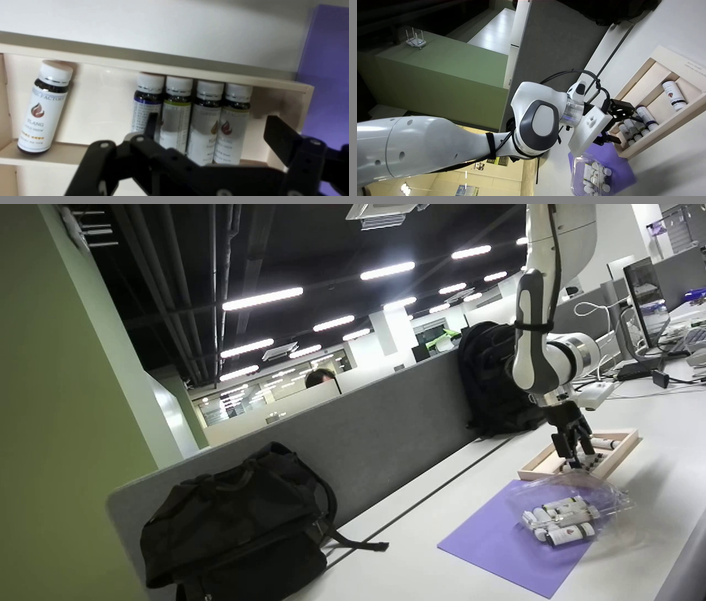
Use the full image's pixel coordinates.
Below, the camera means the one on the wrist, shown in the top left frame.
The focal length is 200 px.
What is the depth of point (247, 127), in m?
0.20
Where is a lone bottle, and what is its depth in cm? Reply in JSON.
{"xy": [43, 108], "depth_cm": 16.1}
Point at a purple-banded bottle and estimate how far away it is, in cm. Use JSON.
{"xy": [147, 106], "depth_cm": 16.3}
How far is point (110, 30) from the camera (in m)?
0.17
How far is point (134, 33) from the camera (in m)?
0.17
